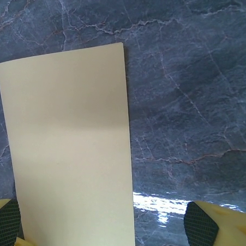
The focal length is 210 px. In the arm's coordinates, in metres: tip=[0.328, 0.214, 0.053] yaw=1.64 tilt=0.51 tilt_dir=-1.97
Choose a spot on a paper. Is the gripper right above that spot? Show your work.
Paper: at (69, 142)
Spot straight below the gripper: (130, 176)
Error right in the image ≈ -0.041 m
Error up in the image ≈ 0.016 m
Image right, in the arm's axes = (cos(yaw), sin(yaw)) = (cos(1.64), sin(1.64)) = (-0.069, 0.998)
Image up, in the arm's axes = (-sin(yaw), cos(yaw)) = (-0.998, -0.069)
Move = error right × image right + error up × image up = -0.041 × (-0.069, 0.998) + 0.016 × (-0.998, -0.069) = (-0.013, -0.042) m
Goal = tip + move = (0.328, 0.214) + (-0.013, -0.042) = (0.315, 0.172) m
Distance to move = √((-0.013)² + (-0.042)²) = 0.044 m
Lined up (within 0.02 m)? 0.044 ≥ 0.02, so no
